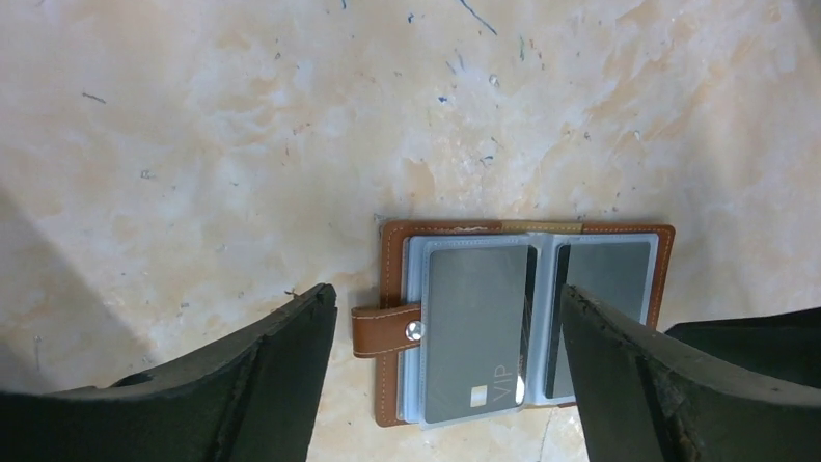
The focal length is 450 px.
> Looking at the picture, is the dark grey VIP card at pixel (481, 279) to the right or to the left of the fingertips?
right
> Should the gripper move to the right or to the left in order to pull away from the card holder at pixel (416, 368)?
right
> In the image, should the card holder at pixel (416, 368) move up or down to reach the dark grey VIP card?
up
